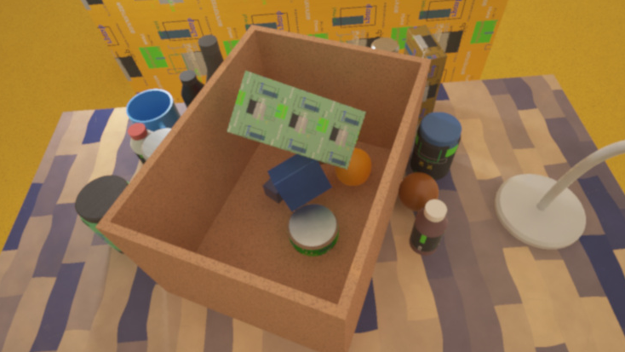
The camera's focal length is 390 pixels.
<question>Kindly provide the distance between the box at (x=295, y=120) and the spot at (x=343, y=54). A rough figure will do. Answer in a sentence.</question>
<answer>A string stretched from the box at (x=295, y=120) to the spot at (x=343, y=54) would measure 15 cm.</answer>
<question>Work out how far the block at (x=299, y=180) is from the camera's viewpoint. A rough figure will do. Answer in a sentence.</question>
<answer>The block at (x=299, y=180) lies at roughly 62 cm from the camera.</answer>
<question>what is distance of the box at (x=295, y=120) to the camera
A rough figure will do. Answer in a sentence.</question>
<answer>Looking through the camera, the box at (x=295, y=120) is about 57 cm away.</answer>
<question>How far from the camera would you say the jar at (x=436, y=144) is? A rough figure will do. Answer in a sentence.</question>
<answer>The range from the camera to the jar at (x=436, y=144) is 64 cm.</answer>
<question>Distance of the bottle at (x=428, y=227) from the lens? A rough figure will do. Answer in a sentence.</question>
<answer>Along the camera's viewing axis, the bottle at (x=428, y=227) is 57 cm out.</answer>
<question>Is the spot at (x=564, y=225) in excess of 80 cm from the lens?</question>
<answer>no</answer>
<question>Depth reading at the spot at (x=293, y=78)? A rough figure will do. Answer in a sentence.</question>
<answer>From where the picture was taken, the spot at (x=293, y=78) is about 71 cm away.</answer>
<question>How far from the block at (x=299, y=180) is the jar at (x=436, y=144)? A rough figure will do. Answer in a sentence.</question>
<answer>The straight-line distance between the jar at (x=436, y=144) and the block at (x=299, y=180) is 23 cm.</answer>
